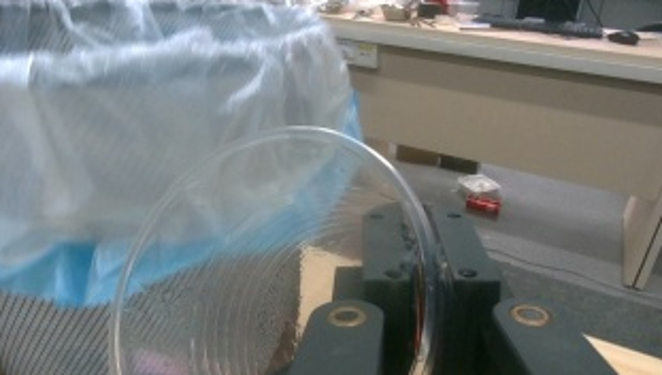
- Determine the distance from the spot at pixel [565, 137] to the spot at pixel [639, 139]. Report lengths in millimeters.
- approximately 191 mm
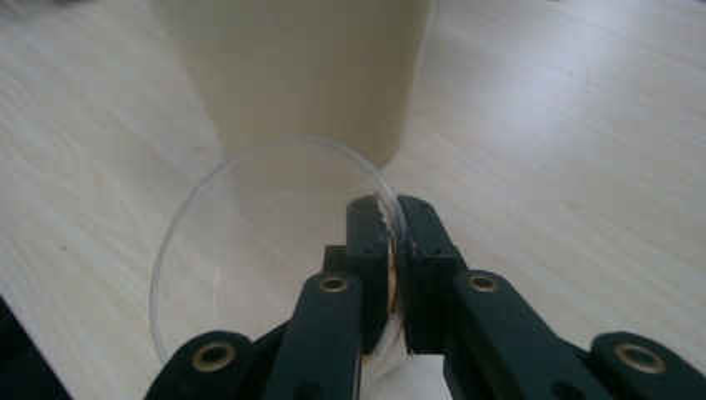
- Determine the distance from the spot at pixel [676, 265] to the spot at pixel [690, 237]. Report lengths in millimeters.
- approximately 25 mm
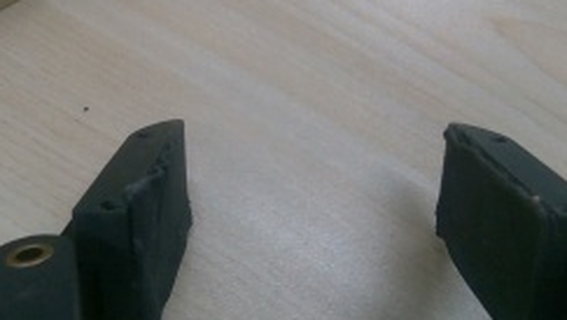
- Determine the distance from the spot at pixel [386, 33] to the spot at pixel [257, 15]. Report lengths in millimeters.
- approximately 34 mm
